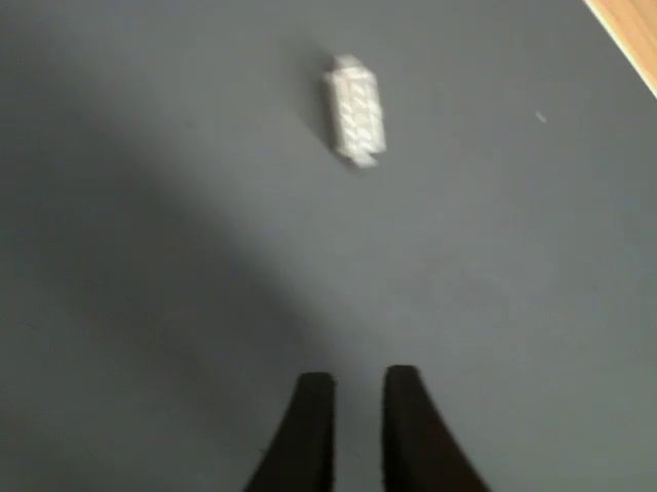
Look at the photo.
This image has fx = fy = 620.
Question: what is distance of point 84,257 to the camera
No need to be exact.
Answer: approx. 21cm

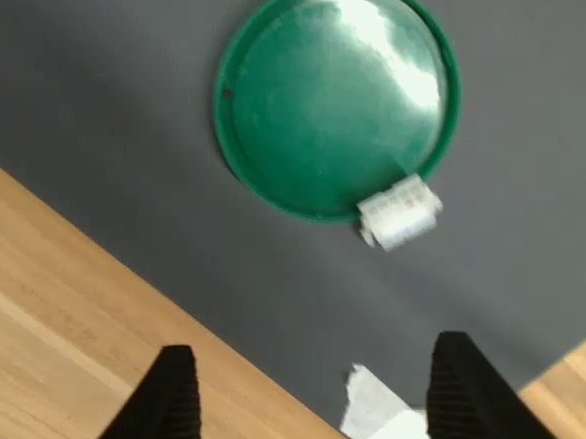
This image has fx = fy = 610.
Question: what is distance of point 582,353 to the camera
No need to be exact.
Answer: approx. 27cm

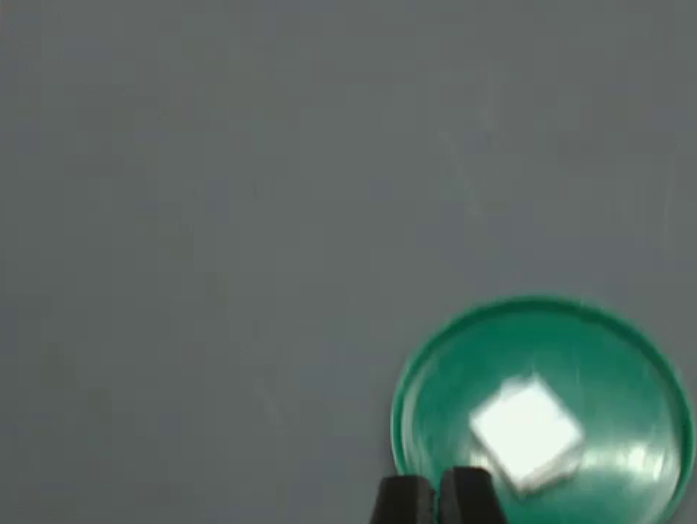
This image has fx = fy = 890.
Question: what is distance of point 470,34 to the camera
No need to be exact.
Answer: approx. 35cm

